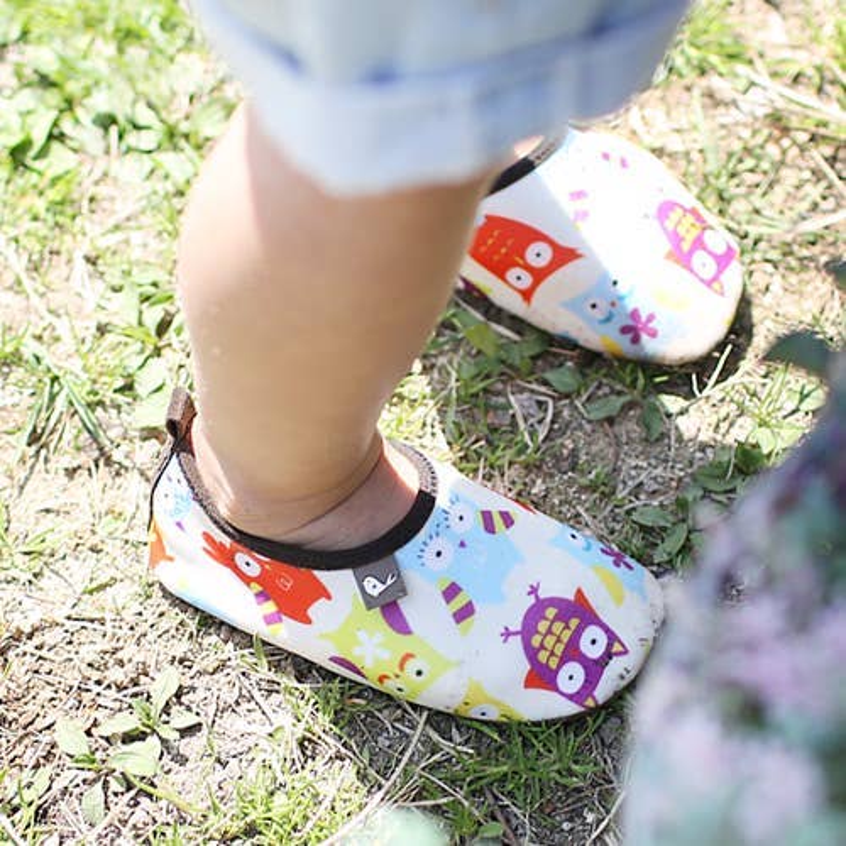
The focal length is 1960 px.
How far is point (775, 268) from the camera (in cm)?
62.5
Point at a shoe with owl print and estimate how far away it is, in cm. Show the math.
Position in the image: (423, 593)
Edge pixels: (154, 532), (652, 643)
Size in pixels = √((652 - 154)² + (643 - 532)²) = 510 px
True size ≈ 14.0 cm
Distance = focal length × true size / size in pixels = 1960 × 14.0 / 510 = 53.8 cm
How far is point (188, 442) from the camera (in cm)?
54.3
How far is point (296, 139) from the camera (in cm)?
39.3
